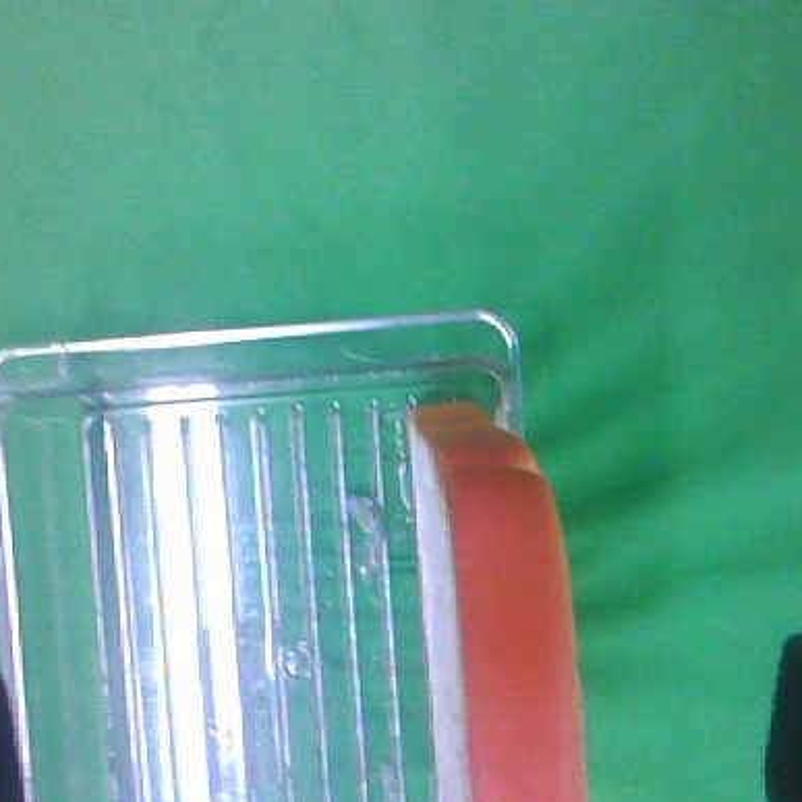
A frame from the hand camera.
(1) Quick sanity check: is the slice seen at (508, 724) closer than 0.03 metres to the end effector tips?
Solution: No.
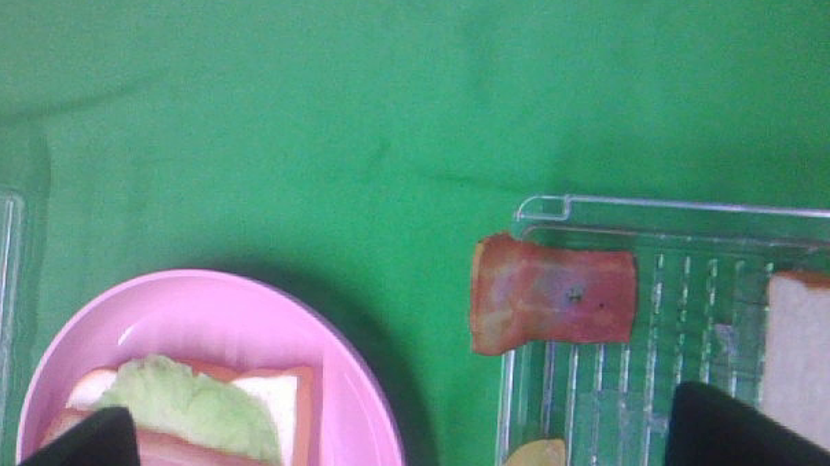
(2) Quick sanity check: is the plate seen at (232, 320) closer than 0.2 metres to the end effector tips?
Solution: No.
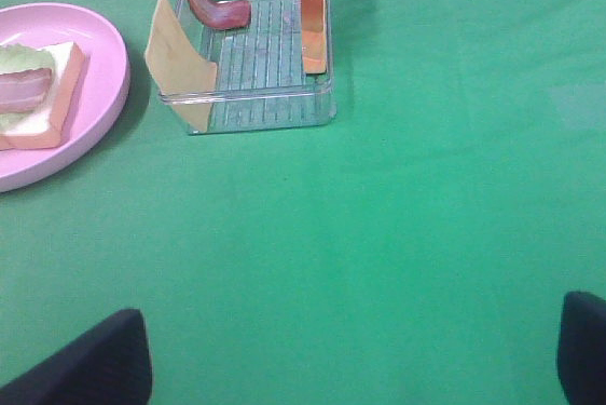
(3) Quick sanity check: is the slice seen at (39, 131) closer than 0.83 metres to the end effector tips?
Solution: Yes.
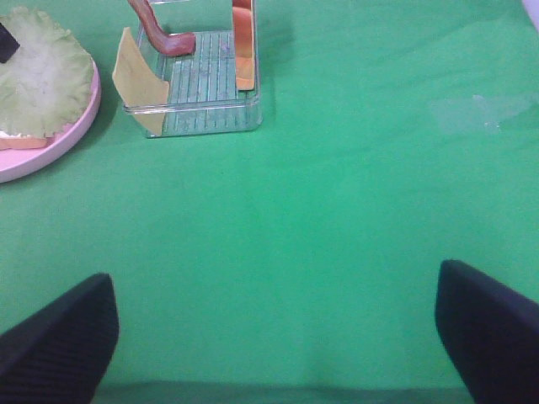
(4) Quick sanity check: is the plate seen at (18, 163) closer than 0.15 metres to the end effector tips?
Solution: No.
